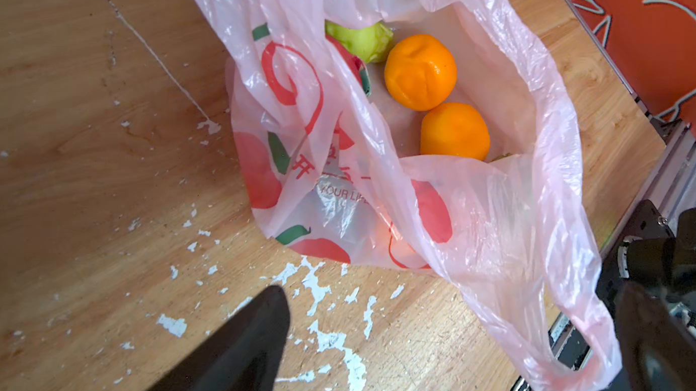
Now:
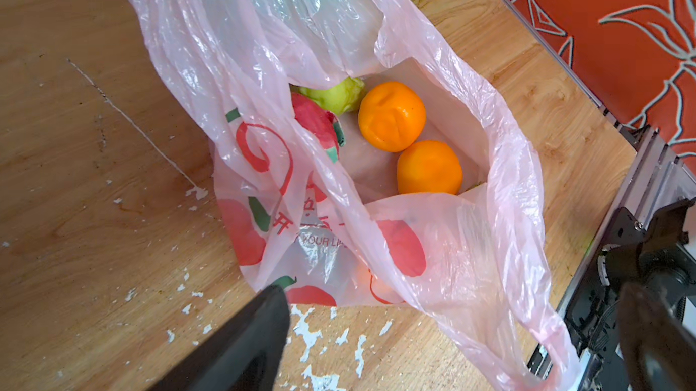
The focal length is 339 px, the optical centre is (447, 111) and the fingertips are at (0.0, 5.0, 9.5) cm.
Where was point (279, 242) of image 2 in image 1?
[296, 187]
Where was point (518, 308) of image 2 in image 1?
[561, 291]
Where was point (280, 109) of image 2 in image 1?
[317, 30]
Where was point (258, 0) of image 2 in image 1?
out of view
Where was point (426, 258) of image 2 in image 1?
[452, 225]
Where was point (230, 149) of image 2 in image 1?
[253, 74]
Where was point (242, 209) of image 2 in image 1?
[260, 146]
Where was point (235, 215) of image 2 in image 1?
[251, 151]
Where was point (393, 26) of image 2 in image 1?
out of view
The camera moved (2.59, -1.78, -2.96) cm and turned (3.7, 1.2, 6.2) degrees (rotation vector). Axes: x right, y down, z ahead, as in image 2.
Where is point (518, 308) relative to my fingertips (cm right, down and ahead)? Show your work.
Same point in image 1: (561, 291)
Lens distortion: small
Corrected for the turn = (561, 291) rotated by (-3.7, -1.2, -6.2) degrees = (578, 305)
Disparity in x = 578 − 518 = 60 px
Pixels from centre = 578 − 447 = 131 px
Depth = (focal length × move right − pixels from centre × move ahead) / disparity = (339 × 2.59 − 131 × (-2.96)) / 60 = (878.01 − (-387.76)) / 60 = 1265.77 / 60 = 21.1 cm
Right of the camera ≈ 4.5 cm
Down from the camera ≈ 11.4 cm
From the fingertips = (right, down, depth) − fingertips = (4.5, 11.4, 21.1) − (0.0, 5.0, 9.5) = (4.5, 6.4, 11.6) cm
Would closing now pinch that exact spot? no
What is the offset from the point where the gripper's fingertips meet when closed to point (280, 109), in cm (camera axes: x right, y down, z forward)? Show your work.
Same point in image 1: (317, 30)
Lens distortion: small, but non-square pixels can throw off triangulation
Estimated depth ≈ 20.7 cm
Right of the camera = (x − centre x) × depth / focal length = (280 − 447) × 20.7 / 339 = -10.2 cm
Down from the camera = (y − centre y) × depth / focal length = (109 − 111) × 20.7 / 339 = -0.1 cm
From the fingertips = (right, down, depth) − fingertips = (-10.2, -0.1, 20.7) − (0.0, 5.0, 9.5) = (-10.2, -5.1, 11.2) cm
Would closing now pinch that exact spot? no
